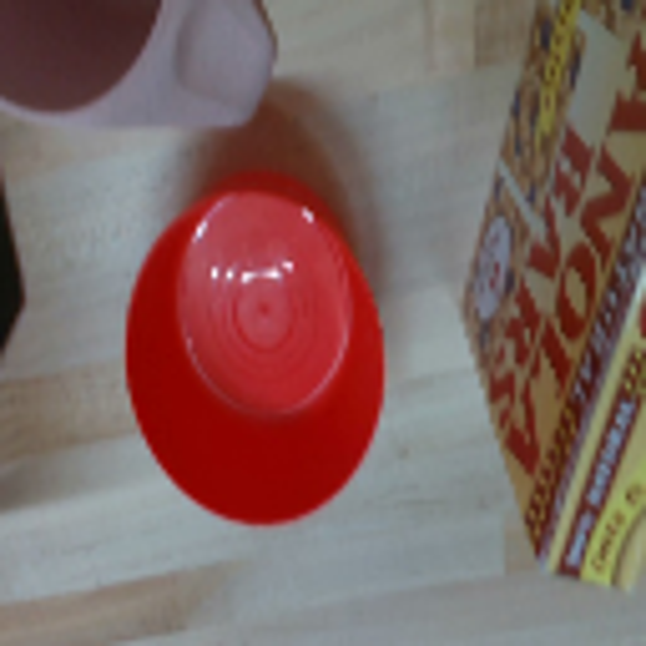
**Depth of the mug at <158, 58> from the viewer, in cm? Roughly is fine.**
roughly 17 centimeters

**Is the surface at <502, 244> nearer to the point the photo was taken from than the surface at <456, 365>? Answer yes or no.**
yes

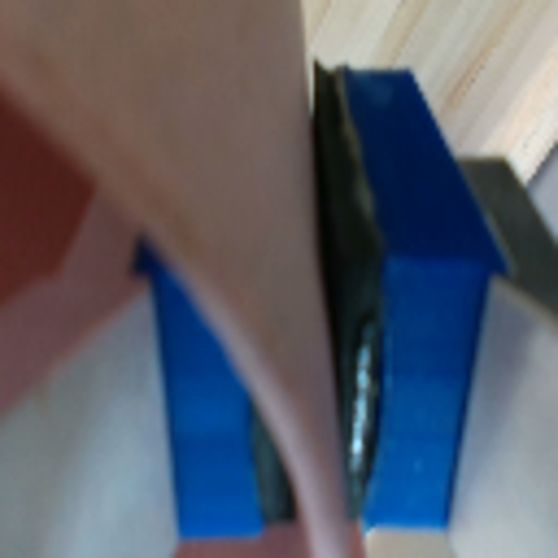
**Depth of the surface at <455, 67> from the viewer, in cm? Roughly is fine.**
roughly 68 centimeters

